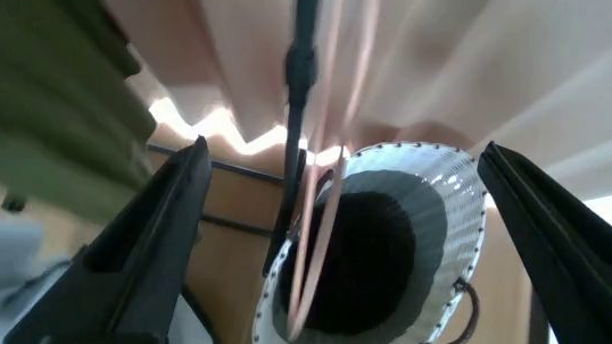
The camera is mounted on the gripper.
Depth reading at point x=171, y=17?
That's 66.8 centimeters.
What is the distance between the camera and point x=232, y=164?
It's 106.8 centimeters away.
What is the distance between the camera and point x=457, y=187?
Depth: 77.2 centimeters.
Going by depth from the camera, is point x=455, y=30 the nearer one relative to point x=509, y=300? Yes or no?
Yes
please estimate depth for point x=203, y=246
I'd say 102.5 centimeters.
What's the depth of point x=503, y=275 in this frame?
The depth is 109.3 centimeters.
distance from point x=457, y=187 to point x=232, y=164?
Looks like 61.0 centimeters.
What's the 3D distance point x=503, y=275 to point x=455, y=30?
Approximately 84.7 centimeters.
